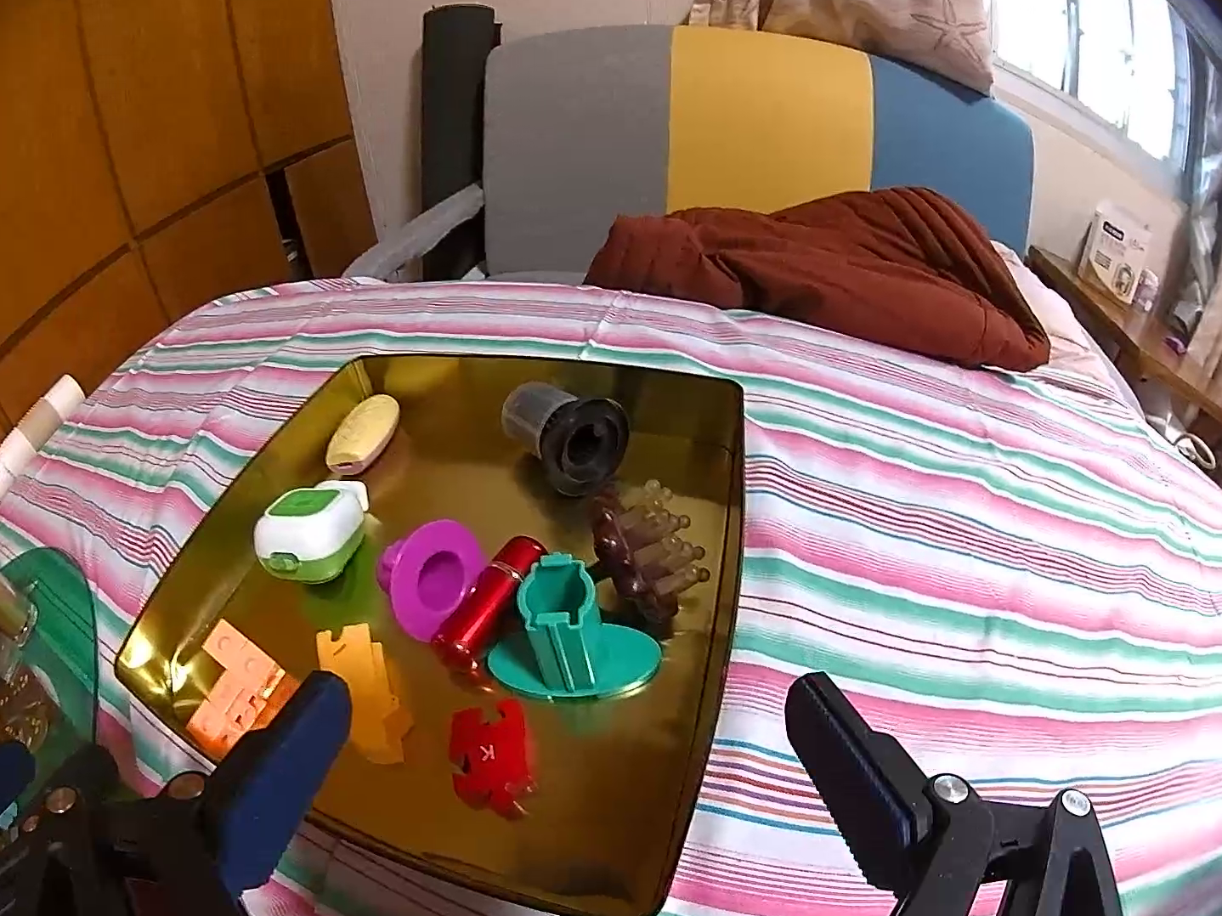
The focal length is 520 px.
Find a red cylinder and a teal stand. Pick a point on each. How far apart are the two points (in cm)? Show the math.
Red cylinder: at (485, 606), depth ~ 22.6 cm
Teal stand: at (571, 631), depth ~ 18.0 cm
Offset in the image plane ~ 3.7 cm
Depth offset = 22.6 - 18.0 = 4.6 cm
Distance = sqrt(offset in the image plane**2 + depth offset**2) = sqrt(3.7**2 + 4.6**2) = 5.9 cm
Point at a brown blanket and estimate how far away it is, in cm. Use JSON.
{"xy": [826, 265], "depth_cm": 40.5}
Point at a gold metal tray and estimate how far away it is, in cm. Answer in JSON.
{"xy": [621, 843], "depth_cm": 17.4}
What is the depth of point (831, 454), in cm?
31.0
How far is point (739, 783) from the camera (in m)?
0.182
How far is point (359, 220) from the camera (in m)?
1.192
